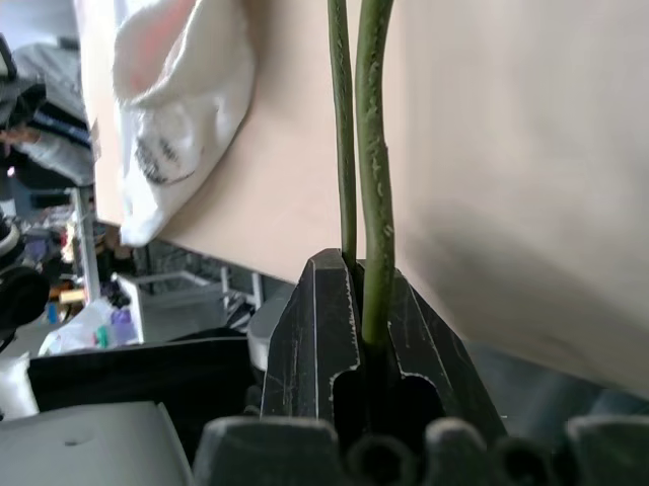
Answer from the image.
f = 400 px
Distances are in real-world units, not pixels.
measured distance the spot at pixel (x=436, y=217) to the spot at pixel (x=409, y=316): 5.1 cm
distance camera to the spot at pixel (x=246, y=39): 16.3 cm
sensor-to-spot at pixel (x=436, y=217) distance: 11.0 cm
